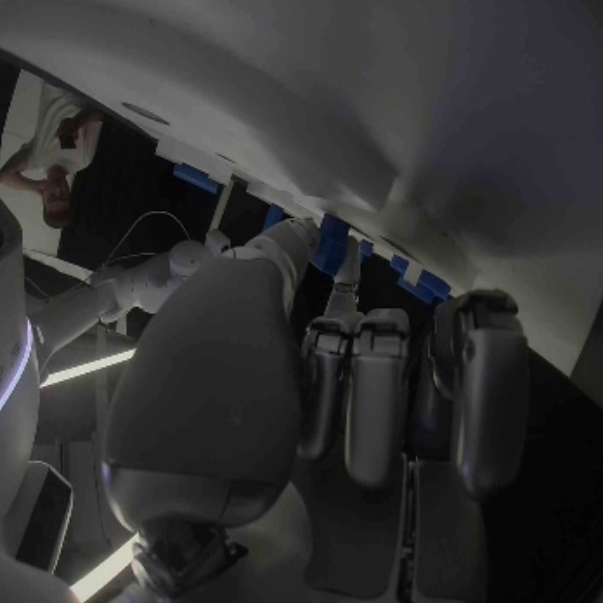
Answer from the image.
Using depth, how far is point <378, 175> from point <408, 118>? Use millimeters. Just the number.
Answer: 26
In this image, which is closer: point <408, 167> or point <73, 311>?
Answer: point <408, 167>
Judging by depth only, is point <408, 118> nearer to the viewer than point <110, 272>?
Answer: Yes.
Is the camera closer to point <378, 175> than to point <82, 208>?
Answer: Yes.
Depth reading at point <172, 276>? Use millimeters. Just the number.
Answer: 400
